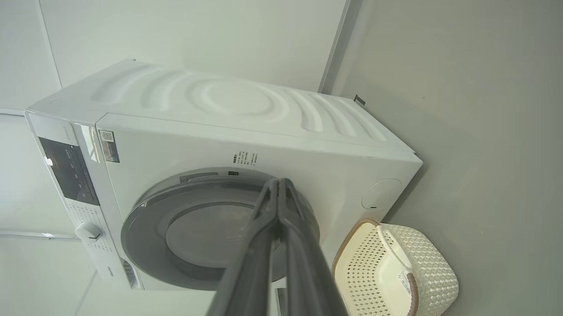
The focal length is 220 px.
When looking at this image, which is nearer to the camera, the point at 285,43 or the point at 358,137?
the point at 358,137

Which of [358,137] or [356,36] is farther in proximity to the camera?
[356,36]

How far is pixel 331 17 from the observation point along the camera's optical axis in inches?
34.20

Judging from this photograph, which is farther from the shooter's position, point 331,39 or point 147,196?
point 331,39

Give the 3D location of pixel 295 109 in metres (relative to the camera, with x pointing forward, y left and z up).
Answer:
(0.591, -0.042, 0.134)

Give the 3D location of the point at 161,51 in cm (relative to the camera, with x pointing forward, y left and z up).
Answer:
(84.3, 46.5, 42.1)

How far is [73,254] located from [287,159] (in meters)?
1.367

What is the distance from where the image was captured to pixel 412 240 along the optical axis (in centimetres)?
46.7

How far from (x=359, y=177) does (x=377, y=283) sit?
360 mm

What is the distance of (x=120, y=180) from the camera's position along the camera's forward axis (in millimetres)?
409

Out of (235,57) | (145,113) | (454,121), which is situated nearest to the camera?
(145,113)

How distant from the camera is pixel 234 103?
1.711ft

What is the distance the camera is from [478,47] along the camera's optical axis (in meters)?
0.435

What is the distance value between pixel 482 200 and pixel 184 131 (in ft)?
1.864

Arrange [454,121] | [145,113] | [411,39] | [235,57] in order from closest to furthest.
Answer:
[145,113], [454,121], [411,39], [235,57]

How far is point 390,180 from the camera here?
52.6 cm

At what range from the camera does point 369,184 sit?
52.2cm

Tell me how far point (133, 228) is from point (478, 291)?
0.671 meters

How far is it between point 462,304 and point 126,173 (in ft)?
2.294

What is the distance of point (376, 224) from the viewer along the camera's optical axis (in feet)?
1.561

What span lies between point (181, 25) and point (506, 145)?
101.0 cm

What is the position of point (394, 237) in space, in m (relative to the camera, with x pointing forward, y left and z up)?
(0.450, -0.239, -0.165)

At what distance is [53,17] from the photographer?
2.383 feet
